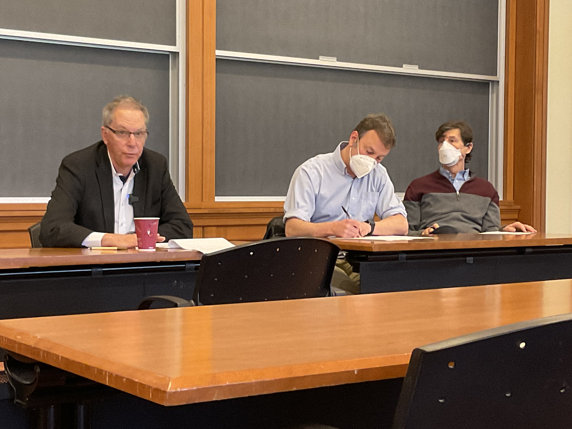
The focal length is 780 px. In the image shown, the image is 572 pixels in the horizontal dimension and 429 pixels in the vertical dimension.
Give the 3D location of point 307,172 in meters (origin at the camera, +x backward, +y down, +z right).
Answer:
(-3.62, -0.20, 0.10)

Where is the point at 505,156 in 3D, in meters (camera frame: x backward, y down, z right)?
(-6.18, -0.46, 1.74)

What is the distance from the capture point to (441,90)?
5.89 m

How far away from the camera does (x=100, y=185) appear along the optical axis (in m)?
3.13

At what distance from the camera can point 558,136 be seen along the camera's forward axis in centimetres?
618

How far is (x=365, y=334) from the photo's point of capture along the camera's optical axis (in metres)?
1.26

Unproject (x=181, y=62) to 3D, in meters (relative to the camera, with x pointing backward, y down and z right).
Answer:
(-4.84, -0.94, -0.65)

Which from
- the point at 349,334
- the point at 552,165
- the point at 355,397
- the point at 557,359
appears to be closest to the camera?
the point at 557,359

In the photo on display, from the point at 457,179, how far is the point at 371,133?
102 cm

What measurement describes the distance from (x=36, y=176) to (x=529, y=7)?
12.9ft

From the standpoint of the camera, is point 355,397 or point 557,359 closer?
point 557,359

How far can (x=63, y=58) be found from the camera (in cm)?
453

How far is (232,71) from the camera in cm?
504

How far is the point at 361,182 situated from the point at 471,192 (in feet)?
3.29

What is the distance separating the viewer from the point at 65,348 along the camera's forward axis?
1089mm

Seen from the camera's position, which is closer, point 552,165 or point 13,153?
point 13,153

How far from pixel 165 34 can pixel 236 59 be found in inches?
19.1

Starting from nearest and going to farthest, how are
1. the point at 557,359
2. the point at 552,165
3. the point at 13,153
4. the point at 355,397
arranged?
the point at 557,359, the point at 355,397, the point at 13,153, the point at 552,165

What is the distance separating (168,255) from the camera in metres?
2.52

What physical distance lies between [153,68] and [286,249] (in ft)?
9.78

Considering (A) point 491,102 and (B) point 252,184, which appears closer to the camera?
(B) point 252,184

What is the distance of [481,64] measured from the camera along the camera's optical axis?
20.0ft

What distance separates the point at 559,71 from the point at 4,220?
4301mm
